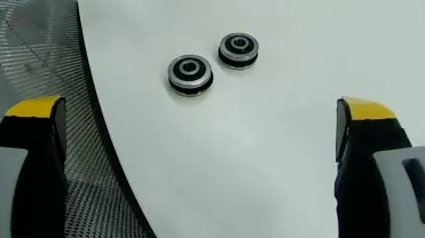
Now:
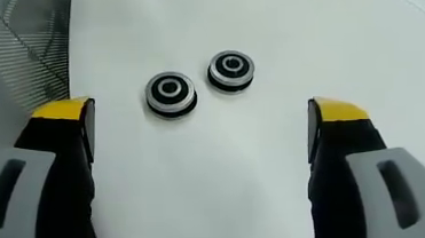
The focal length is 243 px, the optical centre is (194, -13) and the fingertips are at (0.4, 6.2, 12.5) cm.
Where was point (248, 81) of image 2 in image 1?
[254, 57]
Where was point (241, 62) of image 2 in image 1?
[246, 41]
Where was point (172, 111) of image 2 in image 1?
[193, 88]
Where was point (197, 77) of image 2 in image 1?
[210, 56]
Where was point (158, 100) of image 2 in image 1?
[180, 78]
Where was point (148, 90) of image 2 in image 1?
[170, 71]
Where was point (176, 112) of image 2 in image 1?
[197, 88]
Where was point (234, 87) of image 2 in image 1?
[242, 62]
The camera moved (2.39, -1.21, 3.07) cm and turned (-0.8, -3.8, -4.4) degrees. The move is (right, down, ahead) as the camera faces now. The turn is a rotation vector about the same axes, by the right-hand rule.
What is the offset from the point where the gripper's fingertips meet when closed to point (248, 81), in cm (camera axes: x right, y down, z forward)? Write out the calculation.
Same point in image 1: (254, 57)
Lens distortion: too large to triangulate
Depth: about 20.7 cm
Right of the camera: about 4.9 cm
Down from the camera: about 8.6 cm
From the fingertips = (right, down, depth) - fingertips = (4.9, 8.6, 20.7) - (0.4, 6.2, 12.5) = (4.5, 2.4, 8.2) cm
Between the fingers? no
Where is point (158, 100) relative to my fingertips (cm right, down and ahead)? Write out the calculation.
Same point in image 1: (180, 78)
Lens distortion: too large to triangulate
Depth: about 18.3 cm
Right of the camera: about -2.9 cm
Down from the camera: about 9.2 cm
From the fingertips = (right, down, depth) - fingertips = (-2.9, 9.2, 18.3) - (0.4, 6.2, 12.5) = (-3.3, 3.0, 5.8) cm
Between the fingers? no
